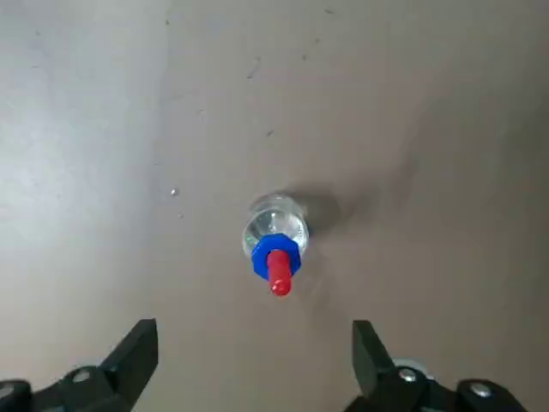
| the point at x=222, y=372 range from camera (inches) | 15.3 |
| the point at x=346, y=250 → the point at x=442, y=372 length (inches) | 7.9 |
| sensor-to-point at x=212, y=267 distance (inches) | 13.9 |
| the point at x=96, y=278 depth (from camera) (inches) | 14.0 |
